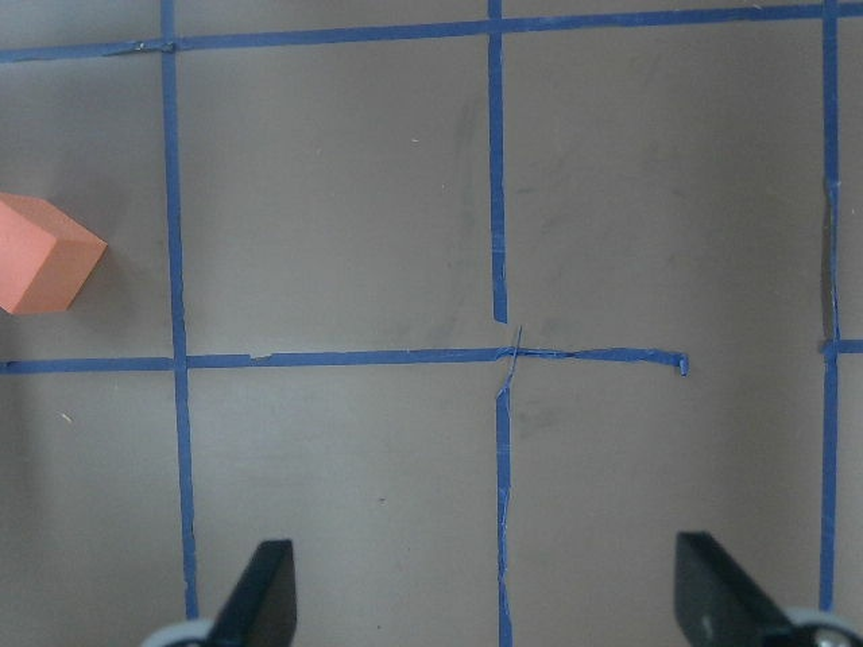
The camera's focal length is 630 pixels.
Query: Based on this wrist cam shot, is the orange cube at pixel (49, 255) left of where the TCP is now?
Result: Yes.
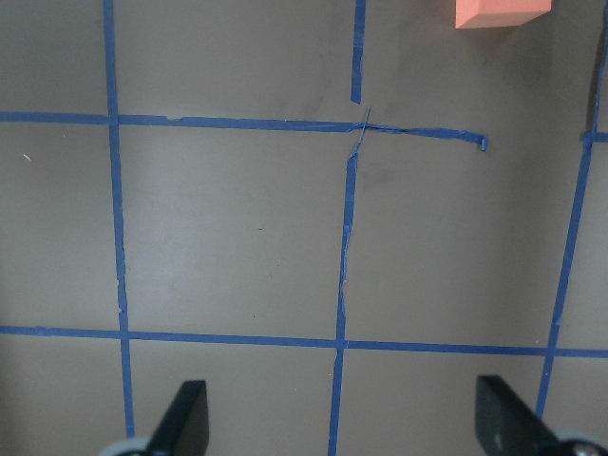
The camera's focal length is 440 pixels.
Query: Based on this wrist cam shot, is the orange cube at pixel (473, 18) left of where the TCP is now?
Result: No.
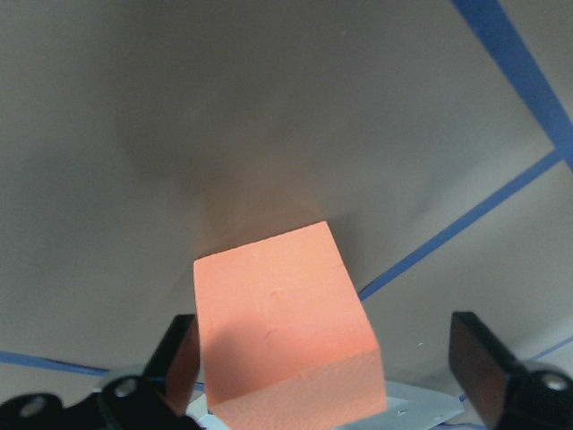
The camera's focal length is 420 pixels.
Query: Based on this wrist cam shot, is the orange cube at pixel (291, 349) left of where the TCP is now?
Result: Yes.
